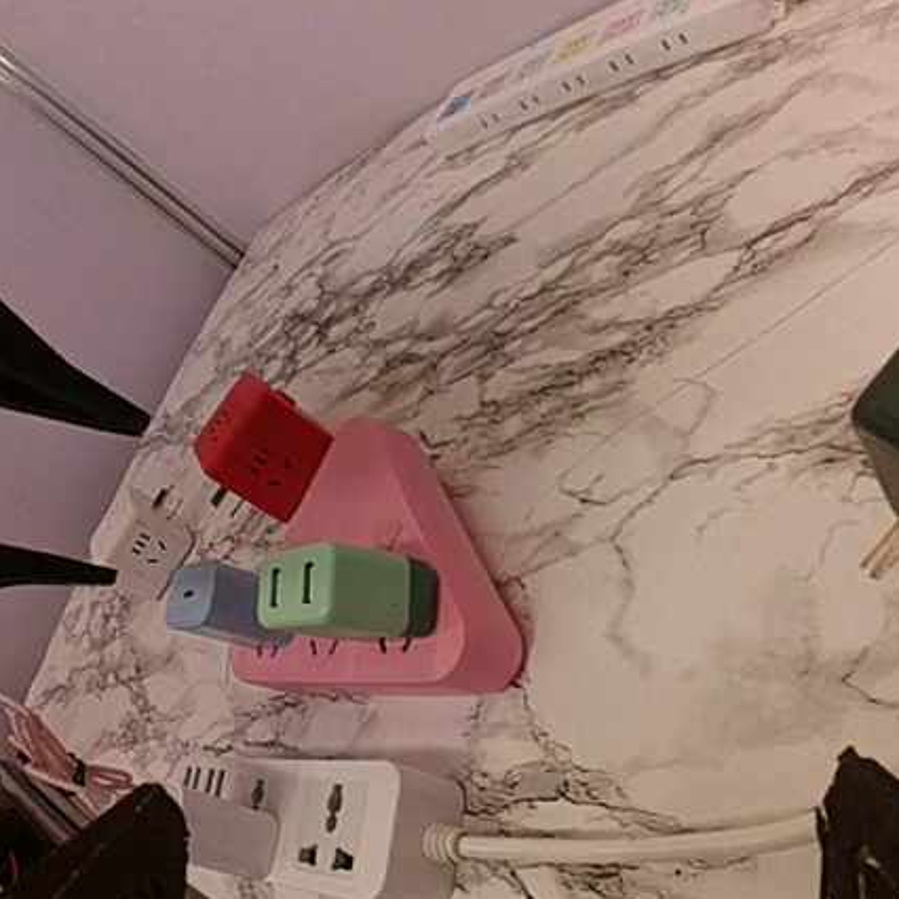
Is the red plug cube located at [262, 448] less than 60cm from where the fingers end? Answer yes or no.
yes
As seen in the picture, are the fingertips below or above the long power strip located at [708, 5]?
below
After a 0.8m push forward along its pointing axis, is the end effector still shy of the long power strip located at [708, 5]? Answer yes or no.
no
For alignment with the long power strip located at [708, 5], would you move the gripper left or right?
right
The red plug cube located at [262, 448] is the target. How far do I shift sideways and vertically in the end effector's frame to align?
left 12.5cm, then down 7.7cm
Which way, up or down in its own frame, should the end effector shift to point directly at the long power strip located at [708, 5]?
up
